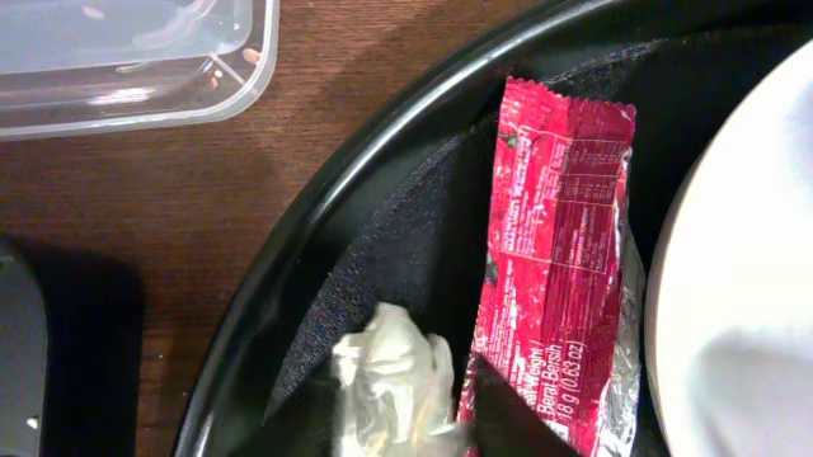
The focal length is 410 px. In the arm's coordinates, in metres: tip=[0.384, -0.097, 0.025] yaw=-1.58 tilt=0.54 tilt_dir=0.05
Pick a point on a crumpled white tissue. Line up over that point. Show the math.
Crumpled white tissue: at (388, 370)
Where the gripper would land: (403, 375)
Gap right in the image ≈ -0.004 m
Gap up in the image ≈ 0.000 m
Image right, in the arm's axes = (cos(yaw), sin(yaw)) = (cos(-1.58), sin(-1.58)) = (-0.009, -1.000)
Image up, in the arm's axes = (-sin(yaw), cos(yaw)) = (1.000, -0.009)
Move = gap right × image right + gap up × image up = -0.004 × (-0.009, -1.000) + 0.000 × (1.000, -0.009) = (0.000, 0.004) m
Goal = tip + move = (0.384, -0.097) + (0.000, 0.004) = (0.384, -0.093) m
Length of the move = √(0.000² + 0.004²) = 0.004 m
Lined up already (within 0.02 m)? 0.004 < 0.02, so yes
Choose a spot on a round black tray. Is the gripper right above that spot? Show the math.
Round black tray: at (273, 298)
Where the gripper would land: (403, 375)
Gap right in the image ≈ -0.038 m
Gap up in the image ≈ 0.015 m
Image right, in the arm's axes = (cos(yaw), sin(yaw)) = (cos(-1.58), sin(-1.58)) = (-0.009, -1.000)
Image up, in the arm's axes = (-sin(yaw), cos(yaw)) = (1.000, -0.009)
Move = gap right × image right + gap up × image up = -0.038 × (-0.009, -1.000) + 0.015 × (1.000, -0.009) = (0.015, 0.038) m
Goal = tip + move = (0.384, -0.097) + (0.015, 0.038) = (0.399, -0.059) m
Length of the move = √(0.015² + 0.038²) = 0.041 m
Lined up (within 0.02 m)? 0.041 ≥ 0.02, so no
